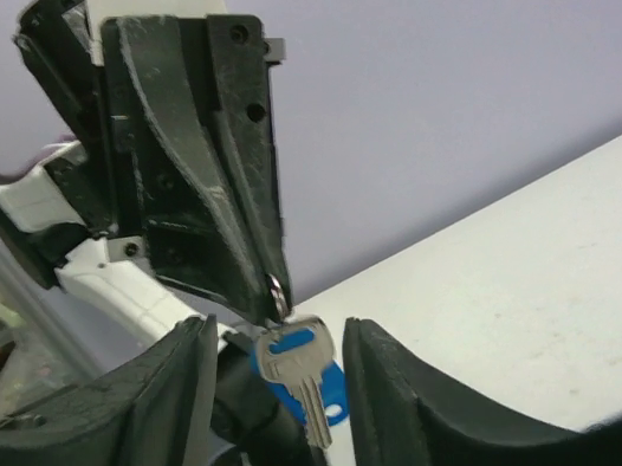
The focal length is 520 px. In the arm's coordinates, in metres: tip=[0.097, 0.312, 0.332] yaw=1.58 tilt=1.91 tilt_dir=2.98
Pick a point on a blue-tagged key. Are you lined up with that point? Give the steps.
Blue-tagged key: pixel (295, 347)
Going straight down, the gripper lands at: (288, 342)
Gap right in the image ~ 0.000 m
Gap up in the image ~ 0.001 m
Image right, in the arm's axes = (cos(yaw), sin(yaw)) = (cos(1.58), sin(1.58)) = (-0.009, 1.000)
Image up, in the arm's axes = (-sin(yaw), cos(yaw)) = (-1.000, -0.009)
Move = gap right * image right + gap up * image up = 0.000 * (-0.009, 1.000) + 0.001 * (-1.000, -0.009) = (-0.001, 0.000) m
Goal = tip + move = (0.097, 0.312) + (-0.001, 0.000) = (0.096, 0.312) m
Length of the move = sqrt((-0.001)**2 + 0.000**2) = 0.001 m
Lined up (within 0.02 m)? 0.001 < 0.02, so yes
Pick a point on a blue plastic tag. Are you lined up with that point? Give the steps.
Blue plastic tag: pixel (332, 377)
Going straight down, the gripper lands at: (288, 342)
Gap right in the image ~ 0.004 m
Gap up in the image ~ 0.008 m, after correcting for the viewing angle (in raw pixels, the point is below the landing spot)
Image right, in the arm's axes = (cos(yaw), sin(yaw)) = (cos(1.58), sin(1.58)) = (-0.009, 1.000)
Image up, in the arm's axes = (-sin(yaw), cos(yaw)) = (-1.000, -0.009)
Move = gap right * image right + gap up * image up = 0.004 * (-0.009, 1.000) + 0.008 * (-1.000, -0.009) = (-0.008, 0.004) m
Goal = tip + move = (0.097, 0.312) + (-0.008, 0.004) = (0.089, 0.316) m
Length of the move = sqrt((-0.008)**2 + 0.004**2) = 0.009 m
Lined up (within 0.02 m)? 0.009 < 0.02, so yes
